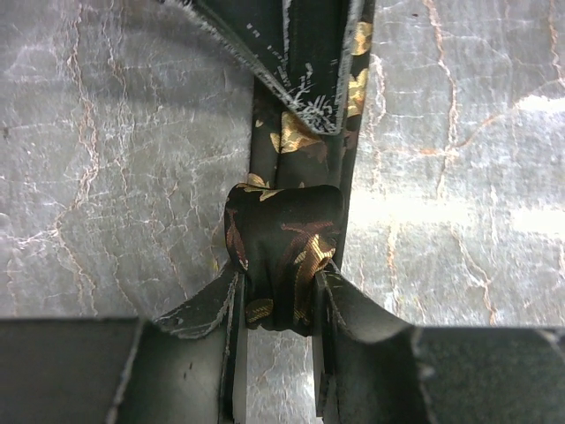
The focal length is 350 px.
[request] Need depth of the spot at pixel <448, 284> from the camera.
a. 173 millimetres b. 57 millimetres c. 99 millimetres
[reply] a
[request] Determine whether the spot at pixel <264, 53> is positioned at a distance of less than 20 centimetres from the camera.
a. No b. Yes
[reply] b
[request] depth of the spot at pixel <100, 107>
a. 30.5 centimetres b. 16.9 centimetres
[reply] b
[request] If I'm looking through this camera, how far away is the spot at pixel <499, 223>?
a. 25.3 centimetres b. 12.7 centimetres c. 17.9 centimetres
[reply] c
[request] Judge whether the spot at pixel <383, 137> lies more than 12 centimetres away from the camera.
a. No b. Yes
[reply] b
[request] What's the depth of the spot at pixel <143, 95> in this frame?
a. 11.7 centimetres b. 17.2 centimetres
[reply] b
